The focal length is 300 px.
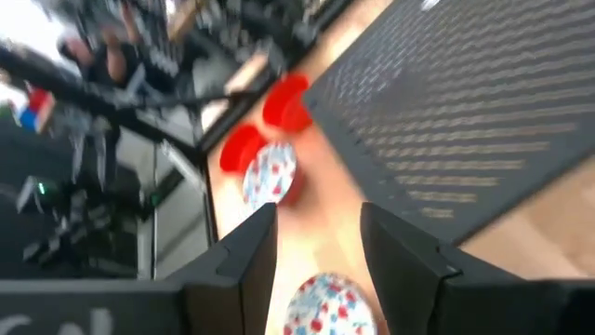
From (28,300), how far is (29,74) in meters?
0.69

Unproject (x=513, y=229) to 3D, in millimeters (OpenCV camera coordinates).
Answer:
(210, 60, 286)

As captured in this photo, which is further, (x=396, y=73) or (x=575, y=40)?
(x=396, y=73)

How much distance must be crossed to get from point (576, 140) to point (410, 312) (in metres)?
0.15

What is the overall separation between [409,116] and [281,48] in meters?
0.43

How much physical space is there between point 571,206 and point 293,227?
33.3 cm

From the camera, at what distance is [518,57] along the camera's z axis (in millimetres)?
194

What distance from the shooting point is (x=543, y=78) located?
179 millimetres

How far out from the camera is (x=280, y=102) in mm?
627

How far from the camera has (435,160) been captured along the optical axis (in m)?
0.20

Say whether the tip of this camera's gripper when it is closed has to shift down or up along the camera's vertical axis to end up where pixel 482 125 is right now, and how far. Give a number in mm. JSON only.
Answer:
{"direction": "up", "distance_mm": 46}

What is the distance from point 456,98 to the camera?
8.30 inches

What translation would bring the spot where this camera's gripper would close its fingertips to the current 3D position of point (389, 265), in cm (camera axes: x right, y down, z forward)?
(1.6, 1.0, -2.4)

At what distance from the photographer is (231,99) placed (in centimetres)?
75.4

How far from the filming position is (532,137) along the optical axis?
0.560 ft

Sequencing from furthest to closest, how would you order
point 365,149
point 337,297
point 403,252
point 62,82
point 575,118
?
point 62,82 → point 337,297 → point 365,149 → point 575,118 → point 403,252

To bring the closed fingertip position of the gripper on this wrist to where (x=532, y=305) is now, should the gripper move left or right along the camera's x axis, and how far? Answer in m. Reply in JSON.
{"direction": "right", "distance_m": 0.022}

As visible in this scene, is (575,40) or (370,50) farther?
(370,50)

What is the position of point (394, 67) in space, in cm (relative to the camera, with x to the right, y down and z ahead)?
(8.6, -8.6, 25.9)

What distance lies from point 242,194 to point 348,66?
37.2cm

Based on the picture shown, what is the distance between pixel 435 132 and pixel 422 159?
2.2cm

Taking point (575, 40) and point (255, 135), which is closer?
point (575, 40)

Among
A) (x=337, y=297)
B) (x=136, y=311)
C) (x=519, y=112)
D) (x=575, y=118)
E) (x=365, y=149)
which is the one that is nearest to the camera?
(x=136, y=311)

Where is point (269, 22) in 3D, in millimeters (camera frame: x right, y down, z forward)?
(-45, -247, 512)

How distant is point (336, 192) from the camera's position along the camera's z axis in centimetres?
44.7

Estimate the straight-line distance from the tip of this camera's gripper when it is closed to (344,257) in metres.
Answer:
0.31

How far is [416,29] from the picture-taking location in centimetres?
25.9
